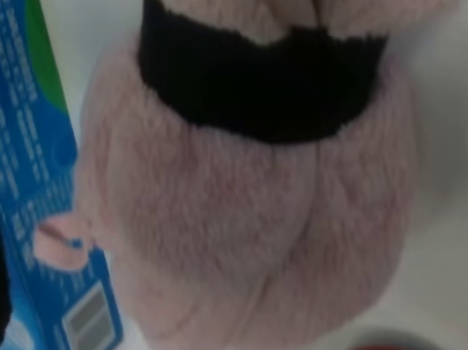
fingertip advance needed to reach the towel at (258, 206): 3.3 cm.
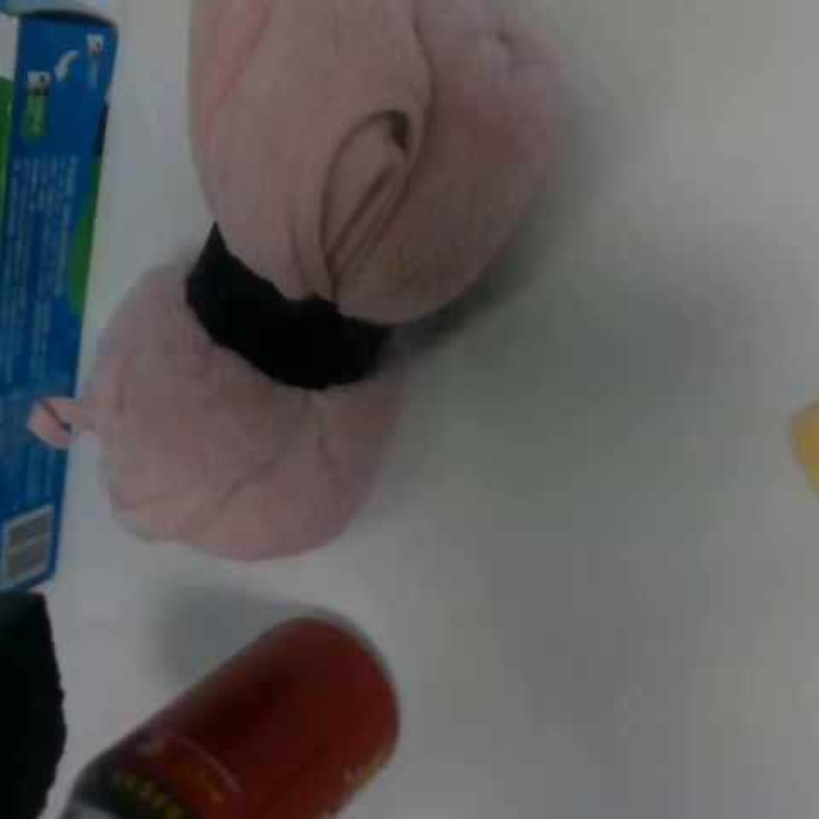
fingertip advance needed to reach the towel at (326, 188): 14.8 cm.
